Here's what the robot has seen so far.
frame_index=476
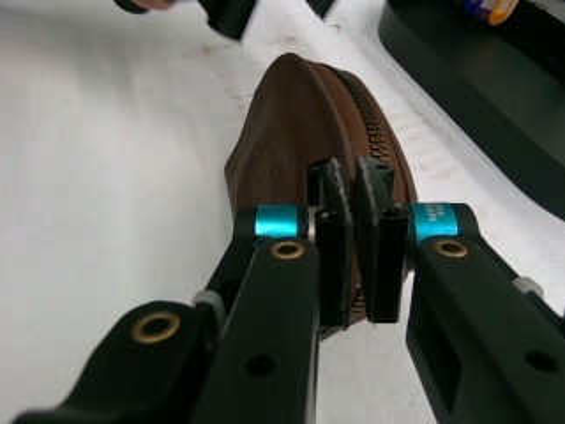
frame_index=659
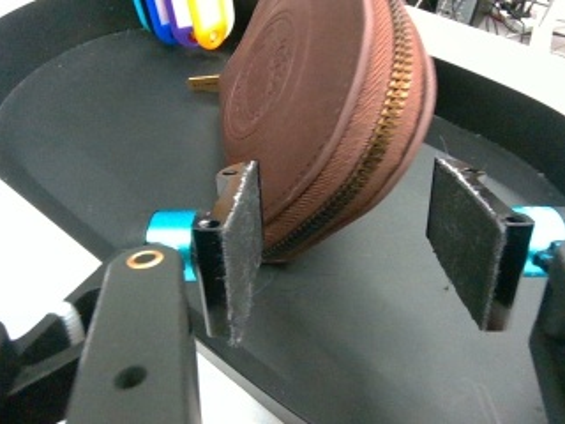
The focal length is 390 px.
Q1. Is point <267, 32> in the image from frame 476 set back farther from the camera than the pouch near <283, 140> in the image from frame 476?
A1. yep

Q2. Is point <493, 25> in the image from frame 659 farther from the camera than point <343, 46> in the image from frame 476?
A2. yep

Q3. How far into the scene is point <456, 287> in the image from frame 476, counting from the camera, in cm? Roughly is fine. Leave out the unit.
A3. 6

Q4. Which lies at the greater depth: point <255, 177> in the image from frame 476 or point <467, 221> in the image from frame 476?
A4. point <255, 177> in the image from frame 476

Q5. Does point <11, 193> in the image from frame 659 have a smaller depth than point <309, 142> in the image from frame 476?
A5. nope

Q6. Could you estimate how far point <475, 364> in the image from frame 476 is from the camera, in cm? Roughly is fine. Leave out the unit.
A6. 5

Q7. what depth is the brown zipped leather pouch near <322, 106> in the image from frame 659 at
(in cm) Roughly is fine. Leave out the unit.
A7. 10

